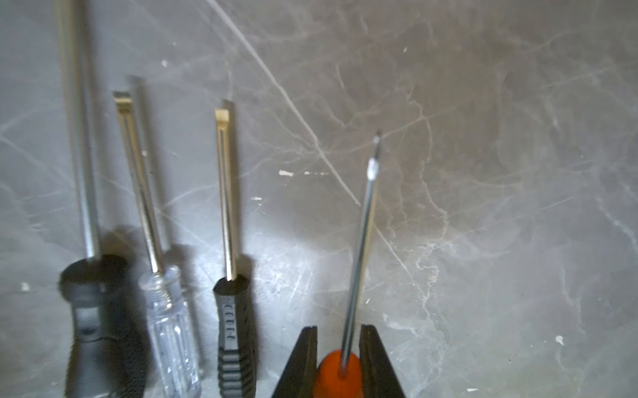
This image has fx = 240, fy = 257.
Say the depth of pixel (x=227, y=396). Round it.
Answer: Maybe 0.12m.
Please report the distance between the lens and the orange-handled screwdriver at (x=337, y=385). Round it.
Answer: 0.07m.
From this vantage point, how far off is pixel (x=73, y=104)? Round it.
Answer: It's roughly 0.10m from the lens.
